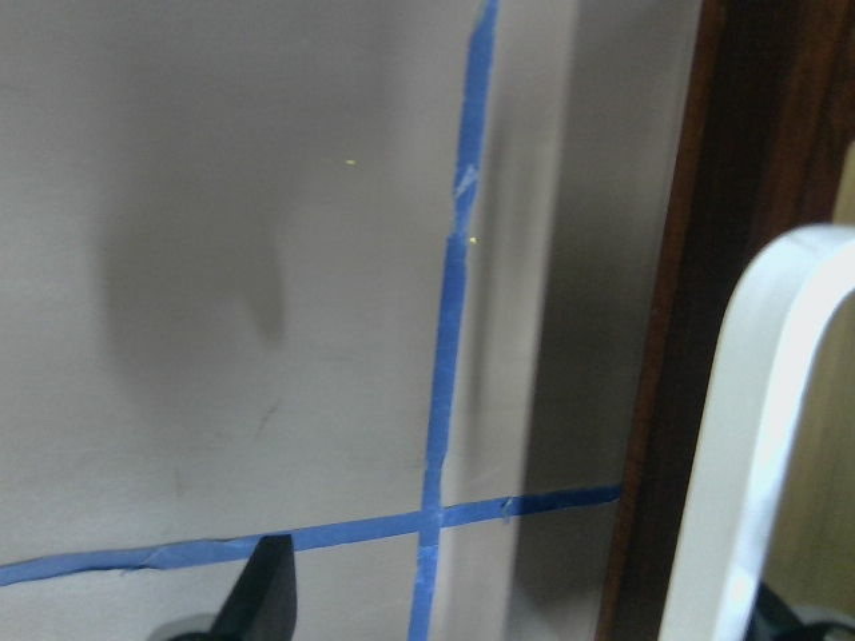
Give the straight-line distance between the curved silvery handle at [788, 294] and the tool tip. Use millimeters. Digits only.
95

